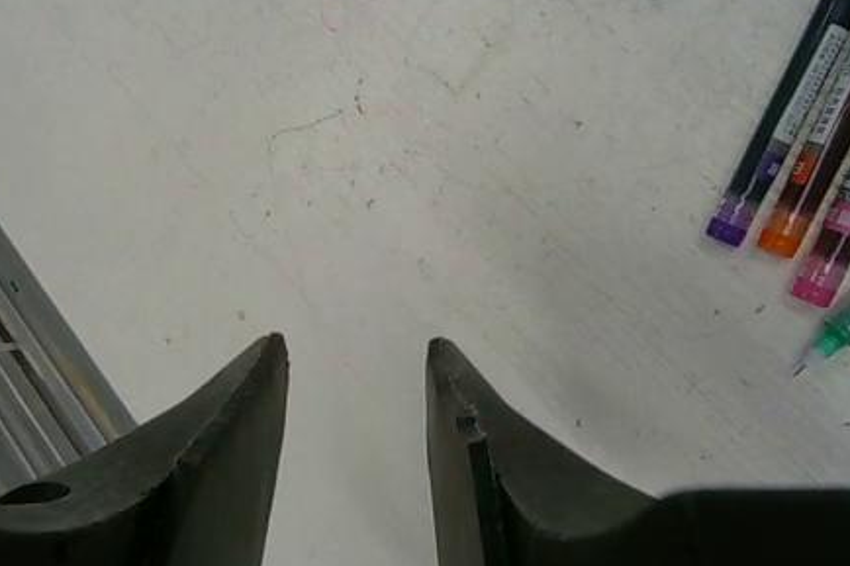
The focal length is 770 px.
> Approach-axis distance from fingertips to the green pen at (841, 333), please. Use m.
Something like 0.024 m.
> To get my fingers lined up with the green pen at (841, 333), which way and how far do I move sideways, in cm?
Roughly 11.6 cm right.
